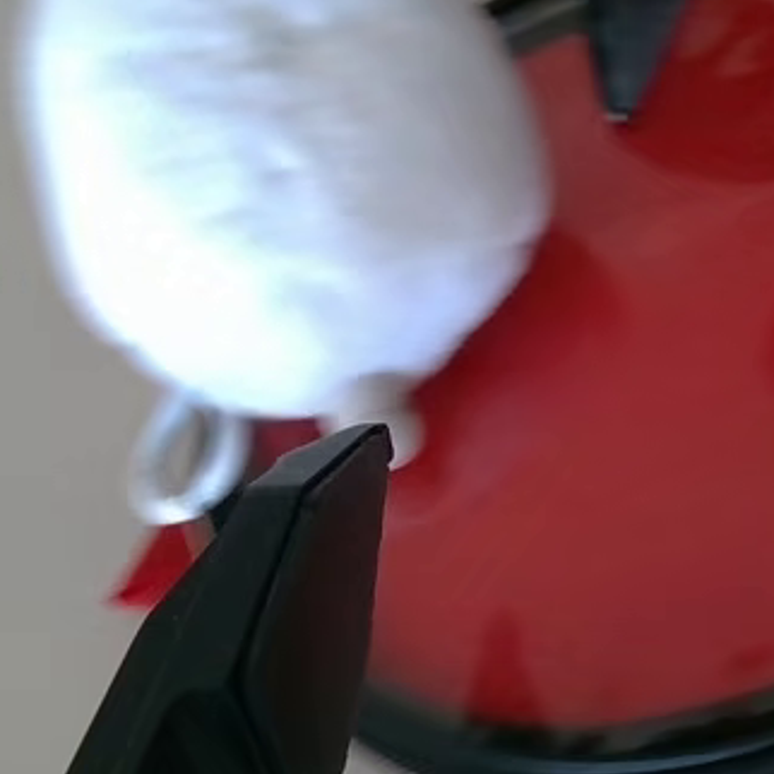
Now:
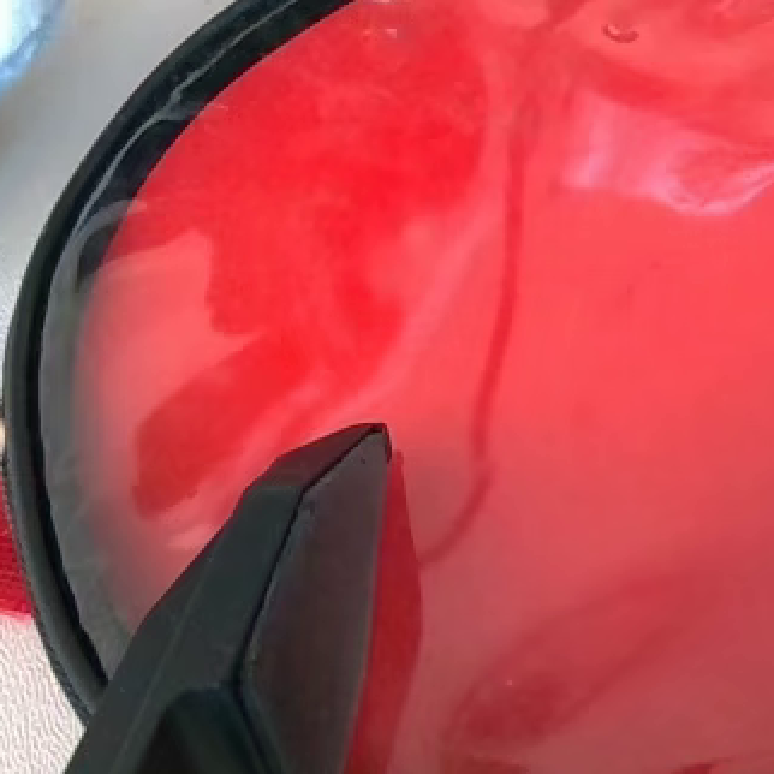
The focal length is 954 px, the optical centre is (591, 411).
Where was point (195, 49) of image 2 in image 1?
hidden
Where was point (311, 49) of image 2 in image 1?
hidden
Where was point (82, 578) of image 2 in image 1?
hidden
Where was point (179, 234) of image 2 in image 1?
hidden
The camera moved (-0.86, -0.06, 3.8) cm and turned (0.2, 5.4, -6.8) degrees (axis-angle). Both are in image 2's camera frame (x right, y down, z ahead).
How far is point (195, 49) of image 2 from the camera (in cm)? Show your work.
Same point in image 1: hidden, so can't triangulate
Estimated depth ≈ 16.3 cm
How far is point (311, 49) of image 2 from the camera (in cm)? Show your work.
Same point in image 1: hidden, so can't triangulate
Estimated depth ≈ 16.5 cm
